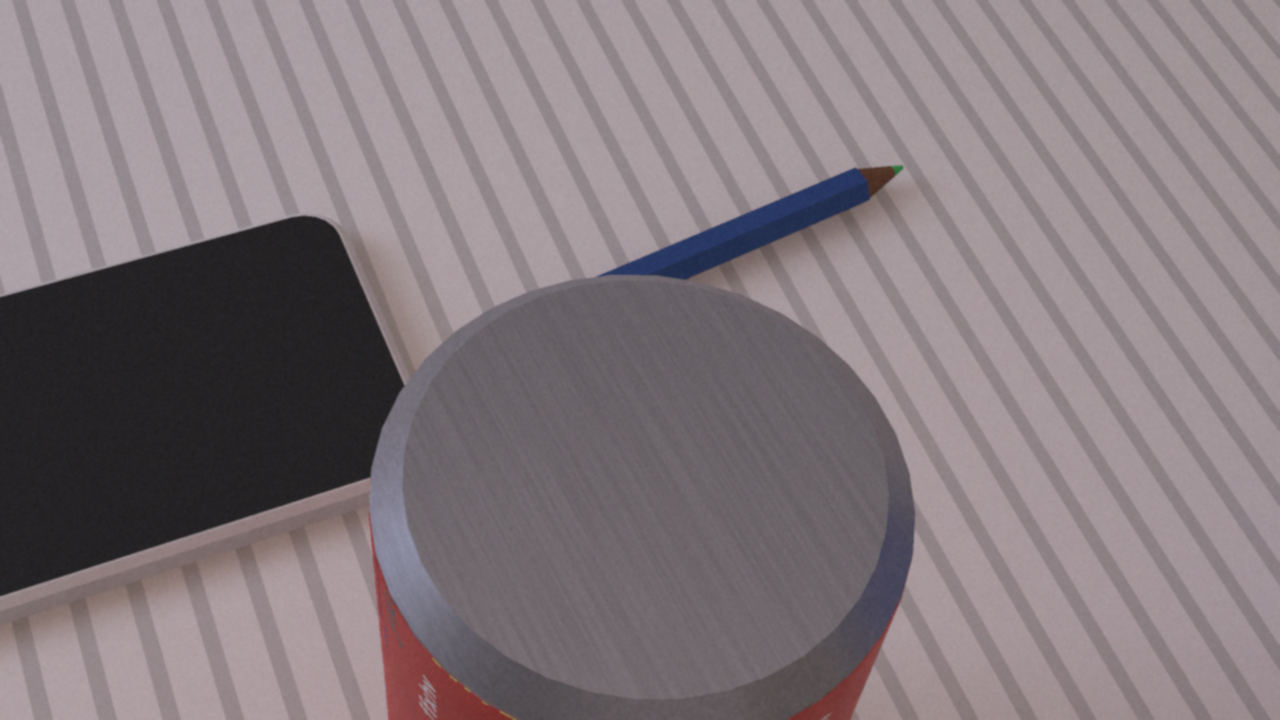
How far does pixel (503, 660) lie from the point of view of this shot (centimetres)? A rough figure will do. Tell me briefly.
About 20 cm.
Could you estimate how far pixel (1062, 399) is from the camera (centimetres)? A rough figure will do. Tell me briefly.
Somewhere near 37 cm.
Tell me the distance from the viewpoint to pixel (363, 597). (Unit: centimetres) A rough figure will do. Tell me briefly.
About 34 cm.
What depth does the camera see pixel (202, 338) at (centimetres)? A rough figure will do. Tell me briefly.
It's 36 cm away.
how far between pixel (658, 271) and pixel (202, 338)
(Unit: centimetres) A rough figure will do. Tell me briefly.
Looks like 9 cm.
